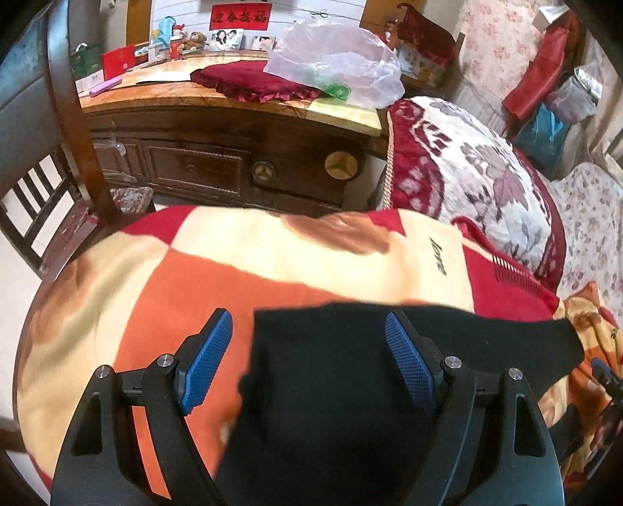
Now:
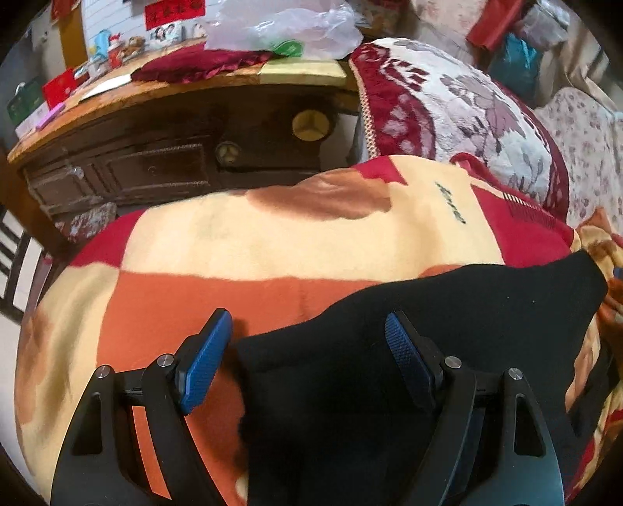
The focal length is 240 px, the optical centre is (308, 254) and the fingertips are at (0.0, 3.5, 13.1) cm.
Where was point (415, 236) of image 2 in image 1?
[400, 276]
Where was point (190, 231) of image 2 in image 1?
[233, 233]
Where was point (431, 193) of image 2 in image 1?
[423, 246]
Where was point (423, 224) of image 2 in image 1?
[409, 268]
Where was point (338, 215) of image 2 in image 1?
[346, 249]
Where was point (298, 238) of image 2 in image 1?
[313, 258]
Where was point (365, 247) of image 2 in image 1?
[360, 276]
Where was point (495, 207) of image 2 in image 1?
[480, 266]
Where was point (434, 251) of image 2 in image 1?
[412, 290]
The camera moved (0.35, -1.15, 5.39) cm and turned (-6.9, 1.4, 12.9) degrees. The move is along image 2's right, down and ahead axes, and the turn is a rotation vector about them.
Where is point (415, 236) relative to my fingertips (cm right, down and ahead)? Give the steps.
Match in image 1: (400, 276)
Lens distortion: too large to triangulate
Depth ≈ 16.3 cm
Right of the camera ≈ 7.9 cm
Down from the camera ≈ -1.3 cm
From the fingertips = (right, down, depth) - fingertips = (7.9, -1.3, 16.3) - (0.0, 3.5, 13.1) = (7.9, -4.8, 3.2) cm
Between the fingers? no
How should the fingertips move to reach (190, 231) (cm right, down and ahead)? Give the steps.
Match in image 1: (233, 233)
Lens distortion: too large to triangulate
Depth ≈ 15.5 cm
Right of the camera ≈ -8.3 cm
Down from the camera ≈ -1.6 cm
From the fingertips = (right, down, depth) - fingertips = (-8.3, -1.6, 15.5) - (0.0, 3.5, 13.1) = (-8.3, -5.1, 2.4) cm
Between the fingers? no
